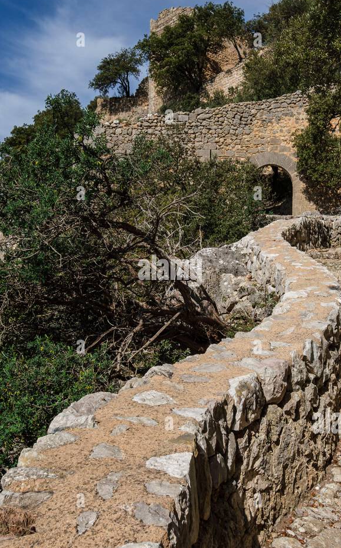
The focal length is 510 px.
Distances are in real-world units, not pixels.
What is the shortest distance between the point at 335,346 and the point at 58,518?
3.35 m

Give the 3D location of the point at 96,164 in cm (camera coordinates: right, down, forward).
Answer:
(-85, -126, 592)

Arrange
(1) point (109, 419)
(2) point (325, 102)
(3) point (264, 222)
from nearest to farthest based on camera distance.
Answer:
(1) point (109, 419) → (3) point (264, 222) → (2) point (325, 102)

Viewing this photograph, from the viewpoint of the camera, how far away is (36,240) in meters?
5.36

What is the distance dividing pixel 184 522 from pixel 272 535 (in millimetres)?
1592

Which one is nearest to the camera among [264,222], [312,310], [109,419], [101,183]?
[109,419]

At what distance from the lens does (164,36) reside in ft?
88.5

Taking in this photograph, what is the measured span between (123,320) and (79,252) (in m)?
0.96

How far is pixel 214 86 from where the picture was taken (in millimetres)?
26364

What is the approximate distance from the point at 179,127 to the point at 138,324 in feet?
38.5

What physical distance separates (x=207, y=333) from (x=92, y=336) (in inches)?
56.6

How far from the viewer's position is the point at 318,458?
4.00 m

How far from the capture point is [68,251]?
571cm

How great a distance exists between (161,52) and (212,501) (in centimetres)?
2767

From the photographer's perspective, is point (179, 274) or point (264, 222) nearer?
point (179, 274)

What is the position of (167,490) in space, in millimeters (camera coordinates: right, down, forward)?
(-14, 902, 2080)

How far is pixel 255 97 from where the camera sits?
21377mm

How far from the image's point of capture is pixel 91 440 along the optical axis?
2.58 meters

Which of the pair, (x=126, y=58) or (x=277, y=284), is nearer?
(x=277, y=284)

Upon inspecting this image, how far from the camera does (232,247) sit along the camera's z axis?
8618 mm

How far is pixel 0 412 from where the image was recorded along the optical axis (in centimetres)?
426

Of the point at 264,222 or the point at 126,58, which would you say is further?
the point at 126,58

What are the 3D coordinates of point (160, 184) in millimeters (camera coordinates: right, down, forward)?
(-269, -2459, 14157)
